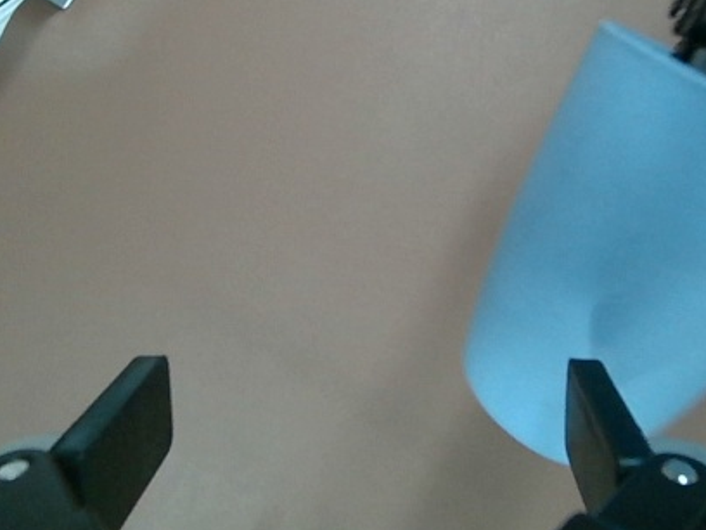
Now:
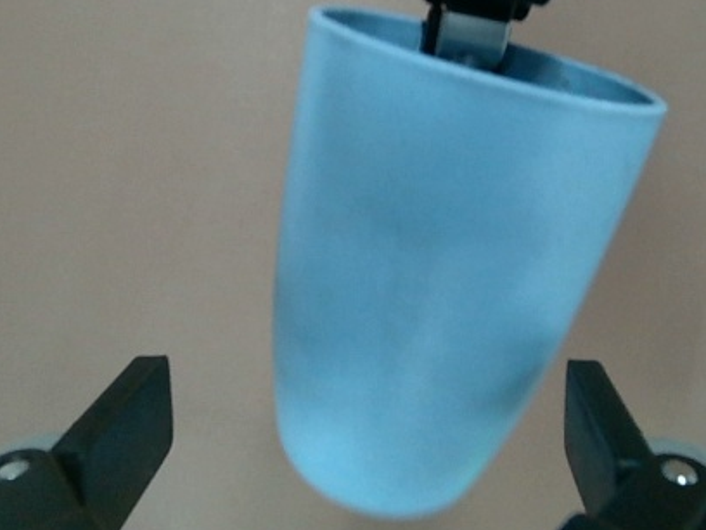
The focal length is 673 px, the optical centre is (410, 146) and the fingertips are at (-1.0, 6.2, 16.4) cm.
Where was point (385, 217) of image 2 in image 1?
[629, 205]
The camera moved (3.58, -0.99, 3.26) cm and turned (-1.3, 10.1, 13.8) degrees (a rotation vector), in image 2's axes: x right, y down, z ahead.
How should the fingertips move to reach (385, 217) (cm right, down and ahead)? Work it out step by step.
Same point in image 1: (629, 205)
Lens distortion: small
With the camera's turn undone = (629, 205) rotated by (1.3, -10.1, -13.8) degrees = (510, 150)
Disparity in x = 510 − 385 = 125 px
Pixels from centre = 510 − 410 = 100 px
Depth = (focal length × move right − pixels from centre × move ahead) ÷ disparity = (673 × 3.58 − 100 × 3.26) ÷ 125 = (2409.34 − 326) ÷ 125 = 2083.34 ÷ 125 = 16.7 cm
Right of the camera = (x − centre x) × depth ÷ focal length = (385 − 410) × 16.7 ÷ 673 = -0.6 cm
Down from the camera = (y − centre y) × depth ÷ focal length = (217 − 146) × 16.7 ÷ 673 = 1.8 cm
Offset = (right, down, depth) − fingertips = (-0.6, 1.8, 16.7) − (-1.0, 6.2, 16.4) = (0.4, -4.4, 0.3) cm
Between the fingers? no
